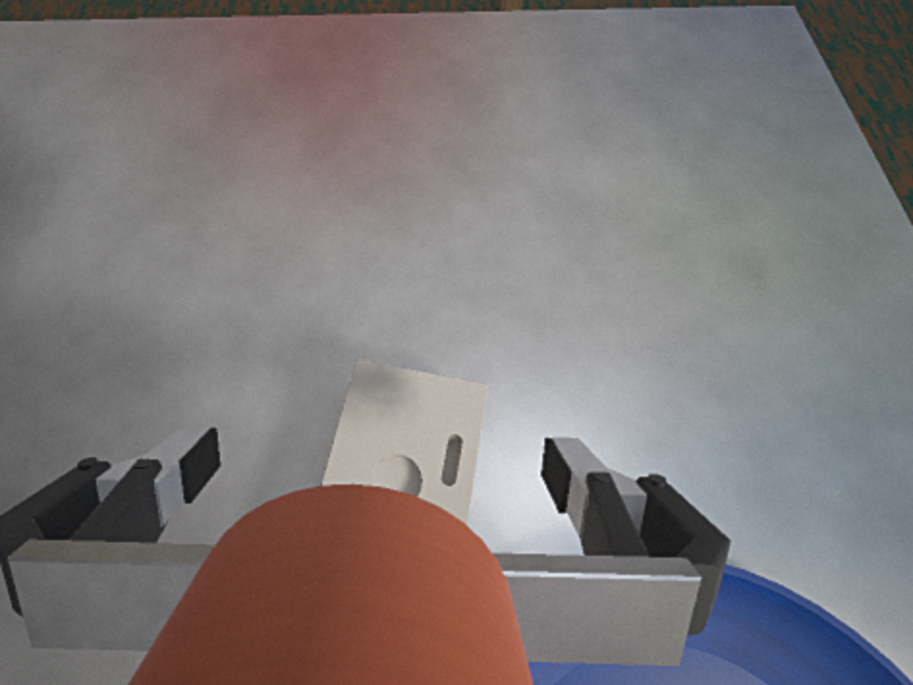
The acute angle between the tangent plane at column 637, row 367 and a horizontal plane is 0 degrees.
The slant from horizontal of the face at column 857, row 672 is 33 degrees.
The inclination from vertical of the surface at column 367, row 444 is 90 degrees.
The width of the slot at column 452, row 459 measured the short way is 0.7 cm.
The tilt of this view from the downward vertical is 24 degrees.
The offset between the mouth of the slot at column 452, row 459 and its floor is 1.2 cm.
